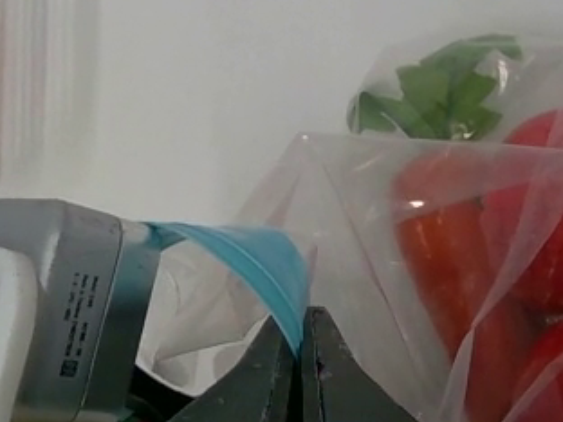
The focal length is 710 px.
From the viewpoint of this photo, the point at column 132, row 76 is 0.406m away.
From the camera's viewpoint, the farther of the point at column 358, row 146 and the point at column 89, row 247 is the point at column 358, row 146.
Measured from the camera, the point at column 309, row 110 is 0.330m away.
